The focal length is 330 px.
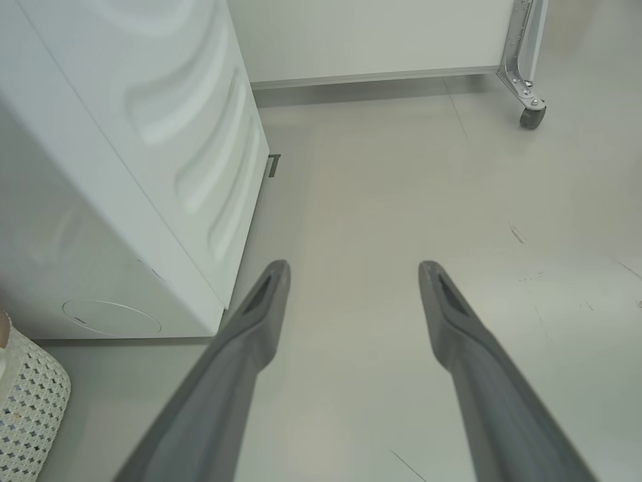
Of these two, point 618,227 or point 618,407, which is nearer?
point 618,407

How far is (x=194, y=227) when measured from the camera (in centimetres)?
42.0

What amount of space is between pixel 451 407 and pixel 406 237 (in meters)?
0.29

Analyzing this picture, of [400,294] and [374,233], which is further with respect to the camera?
[374,233]

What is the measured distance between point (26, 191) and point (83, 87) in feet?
0.30

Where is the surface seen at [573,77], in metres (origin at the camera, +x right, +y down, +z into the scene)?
(0.726, -0.472, 0.931)

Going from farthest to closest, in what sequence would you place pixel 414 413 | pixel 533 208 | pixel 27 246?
pixel 533 208, pixel 414 413, pixel 27 246

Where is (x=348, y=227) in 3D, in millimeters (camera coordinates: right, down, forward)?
(49, -25, 622)

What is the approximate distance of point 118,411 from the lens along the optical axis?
0.43 meters

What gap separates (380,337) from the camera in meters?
0.46

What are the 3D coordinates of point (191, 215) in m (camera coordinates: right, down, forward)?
(-0.159, -0.030, 0.416)

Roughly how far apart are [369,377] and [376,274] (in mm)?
171

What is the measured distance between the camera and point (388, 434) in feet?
1.24

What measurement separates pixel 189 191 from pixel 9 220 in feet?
0.56

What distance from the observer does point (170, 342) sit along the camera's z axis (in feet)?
1.59

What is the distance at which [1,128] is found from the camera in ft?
0.75

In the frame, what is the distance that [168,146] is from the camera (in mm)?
377

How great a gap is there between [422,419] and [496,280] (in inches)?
9.47

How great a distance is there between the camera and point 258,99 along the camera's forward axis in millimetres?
1105

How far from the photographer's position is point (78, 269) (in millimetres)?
329

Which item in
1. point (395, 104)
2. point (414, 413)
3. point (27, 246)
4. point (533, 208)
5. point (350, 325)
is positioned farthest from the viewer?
point (395, 104)

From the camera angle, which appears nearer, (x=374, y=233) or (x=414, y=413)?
(x=414, y=413)

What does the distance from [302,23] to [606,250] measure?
79.7 centimetres
